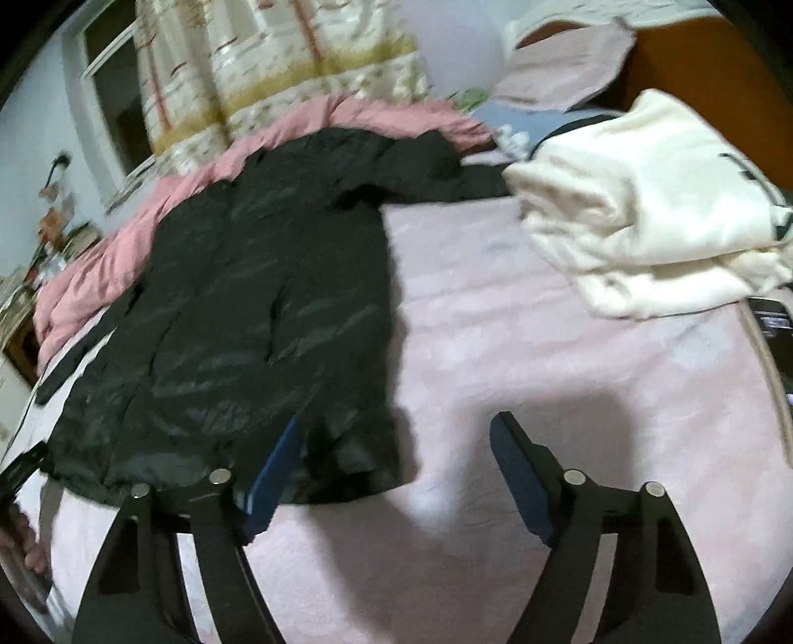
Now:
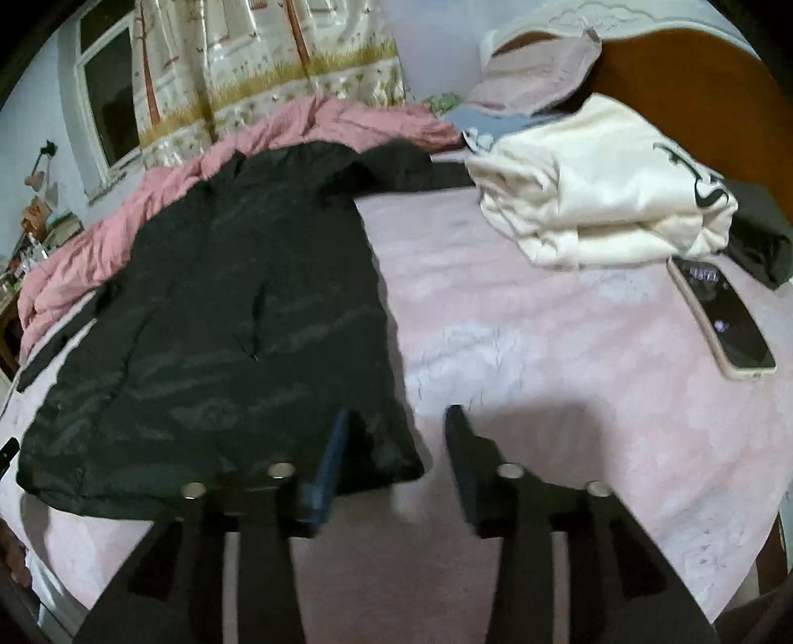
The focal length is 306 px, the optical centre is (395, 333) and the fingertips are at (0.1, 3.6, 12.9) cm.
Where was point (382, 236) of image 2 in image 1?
[410, 262]
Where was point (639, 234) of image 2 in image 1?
[715, 272]
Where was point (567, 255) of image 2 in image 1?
[639, 305]
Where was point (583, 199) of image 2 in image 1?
[665, 234]
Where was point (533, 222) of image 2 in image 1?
[597, 257]
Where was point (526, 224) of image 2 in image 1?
[586, 257]
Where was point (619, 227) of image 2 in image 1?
[695, 264]
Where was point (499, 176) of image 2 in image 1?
[550, 191]
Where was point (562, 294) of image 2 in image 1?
[632, 362]
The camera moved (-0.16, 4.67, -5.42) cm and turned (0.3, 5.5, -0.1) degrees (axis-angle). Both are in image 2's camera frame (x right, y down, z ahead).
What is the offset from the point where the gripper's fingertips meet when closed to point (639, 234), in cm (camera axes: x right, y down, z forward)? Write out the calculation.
In image 1: (715, 272)
Lens distortion: too large to triangulate
Estimated depth ≈ 19.5 cm
Right of the camera ≈ 21.6 cm
Down from the camera ≈ -8.8 cm
From the fingertips = (right, down, depth) − fingertips = (21.6, -8.8, 19.5) − (0.1, 3.6, 12.9) = (21.5, -12.4, 6.6) cm
Between the fingers? no
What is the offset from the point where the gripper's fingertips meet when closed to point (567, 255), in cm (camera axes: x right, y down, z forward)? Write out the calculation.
In image 1: (639, 305)
Lens distortion: too large to triangulate
Estimated depth ≈ 21.8 cm
Right of the camera ≈ 14.3 cm
Down from the camera ≈ -6.5 cm
From the fingertips = (right, down, depth) − fingertips = (14.3, -6.5, 21.8) − (0.1, 3.6, 12.9) = (14.2, -10.1, 8.9) cm
Between the fingers? no
